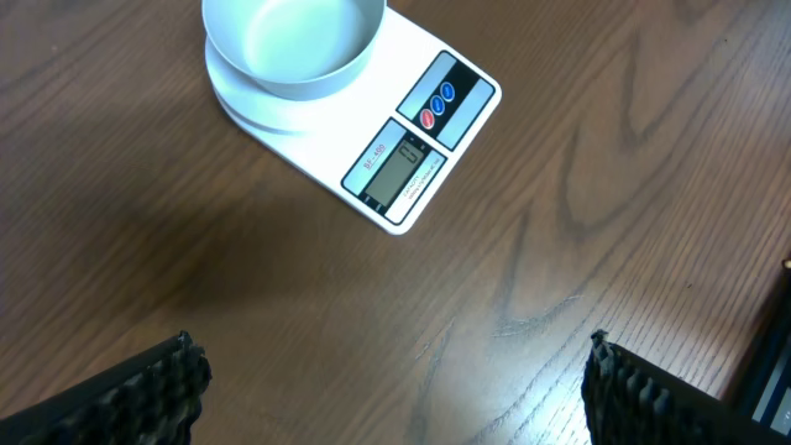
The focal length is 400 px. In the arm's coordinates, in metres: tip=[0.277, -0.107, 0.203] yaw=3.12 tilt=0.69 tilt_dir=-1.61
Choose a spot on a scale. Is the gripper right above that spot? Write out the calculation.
Scale: pixel (377, 137)
Where the gripper would land: (393, 333)
Offset right in the image ≈ -0.014 m
Offset up in the image ≈ 0.145 m
Image right, in the arm's axes = (cos(yaw), sin(yaw)) = (cos(3.12), sin(3.12)) = (-1.000, 0.022)
Image up, in the arm's axes = (-sin(yaw), cos(yaw)) = (-0.022, -1.000)
Move = offset right × image right + offset up × image up = -0.014 × (-1.000, 0.022) + 0.145 × (-0.022, -1.000) = (0.011, -0.145) m
Goal = tip + move = (0.277, -0.107) + (0.011, -0.145) = (0.288, -0.252) m
Distance to move = √(0.011² + (-0.145)²) = 0.145 m
Lined up (within 0.02 m)? 0.145 ≥ 0.02, so no
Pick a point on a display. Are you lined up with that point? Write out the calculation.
Display: pixel (397, 171)
Where the gripper would land: (393, 333)
Offset right in the image ≈ 0.001 m
Offset up in the image ≈ 0.120 m
Image right, in the arm's axes = (cos(yaw), sin(yaw)) = (cos(3.12), sin(3.12)) = (-1.000, 0.022)
Image up, in the arm's axes = (-sin(yaw), cos(yaw)) = (-0.022, -1.000)
Move = offset right × image right + offset up × image up = 0.001 × (-1.000, 0.022) + 0.120 × (-0.022, -1.000) = (-0.004, -0.120) m
Goal = tip + move = (0.277, -0.107) + (-0.004, -0.120) = (0.273, -0.227) m
Distance to move = √((-0.004)² + (-0.120)²) = 0.120 m
Lined up (within 0.02 m)? 0.120 ≥ 0.02, so no
